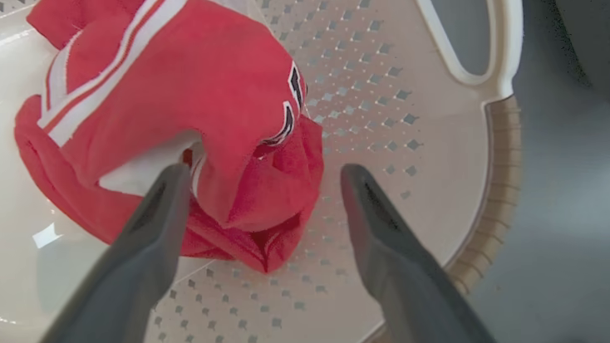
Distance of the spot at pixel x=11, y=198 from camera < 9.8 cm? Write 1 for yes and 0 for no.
0
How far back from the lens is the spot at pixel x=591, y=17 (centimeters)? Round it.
~31 cm
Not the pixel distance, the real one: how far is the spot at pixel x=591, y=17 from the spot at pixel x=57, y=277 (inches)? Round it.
~16 in
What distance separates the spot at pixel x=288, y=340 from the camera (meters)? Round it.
~0.16 m
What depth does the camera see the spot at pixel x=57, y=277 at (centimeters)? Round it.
~24 cm
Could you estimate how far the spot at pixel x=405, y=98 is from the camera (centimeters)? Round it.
~20 cm
